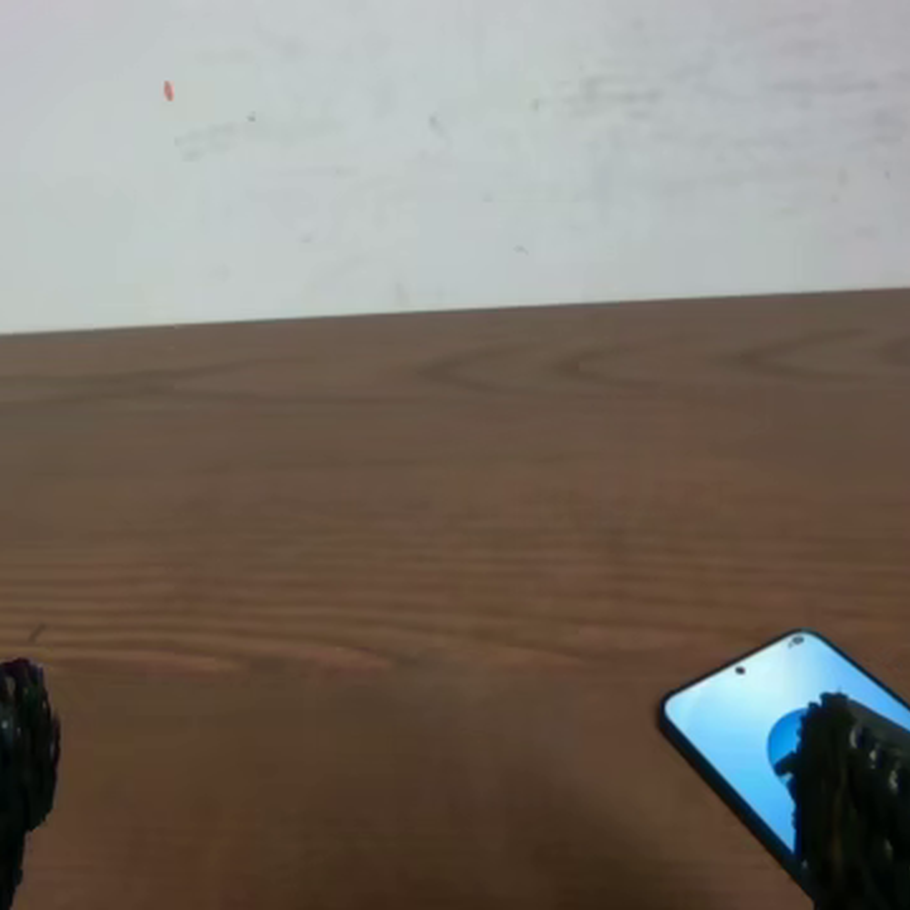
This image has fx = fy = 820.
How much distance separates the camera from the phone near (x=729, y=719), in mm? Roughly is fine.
Approximately 278 millimetres
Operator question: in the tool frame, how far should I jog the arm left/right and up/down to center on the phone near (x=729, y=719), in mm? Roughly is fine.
Right 105 millimetres / down 131 millimetres
